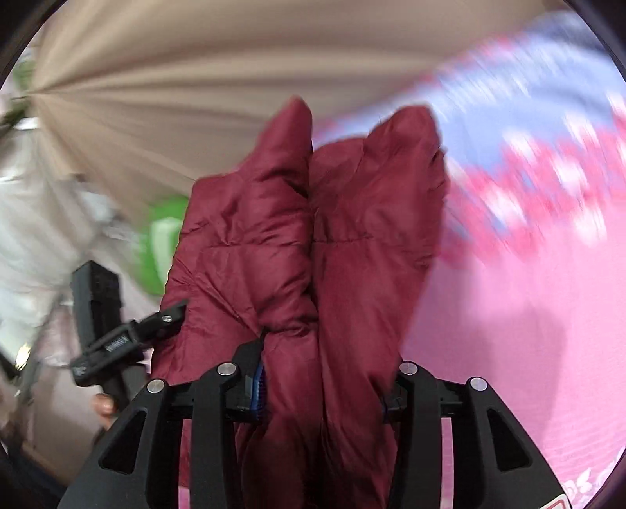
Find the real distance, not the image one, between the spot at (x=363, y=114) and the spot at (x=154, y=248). 747 mm
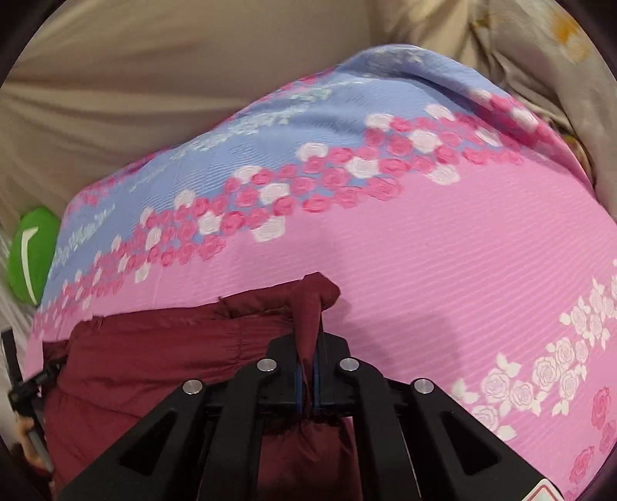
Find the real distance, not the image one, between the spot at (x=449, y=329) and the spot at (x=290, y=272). 107 mm
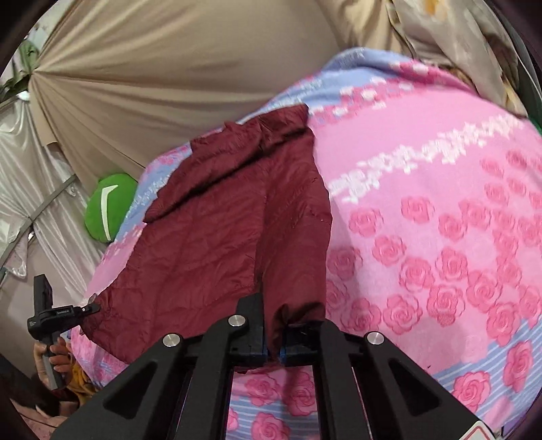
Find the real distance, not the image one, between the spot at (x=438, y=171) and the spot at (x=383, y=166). 77 mm
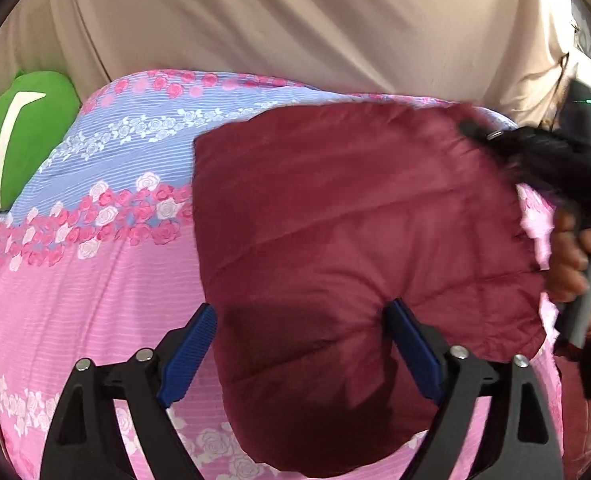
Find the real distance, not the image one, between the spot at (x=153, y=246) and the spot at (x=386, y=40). 560 mm
